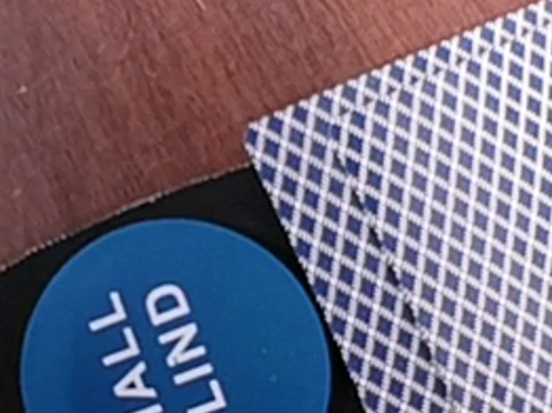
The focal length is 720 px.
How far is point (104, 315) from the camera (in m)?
0.110
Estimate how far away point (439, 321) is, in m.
0.104
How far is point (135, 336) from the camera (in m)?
0.109
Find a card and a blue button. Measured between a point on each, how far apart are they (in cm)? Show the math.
Card: at (548, 188), depth ~ 10.3 cm
Blue button: at (173, 350), depth ~ 10.9 cm
Offset across the image ~ 6.4 cm
Depth offset = 10.9 - 10.3 = 0.6 cm
Total distance = sqrt(offset across the image**2 + depth offset**2) = sqrt(6.4**2 + 0.6**2) = 6.4 cm
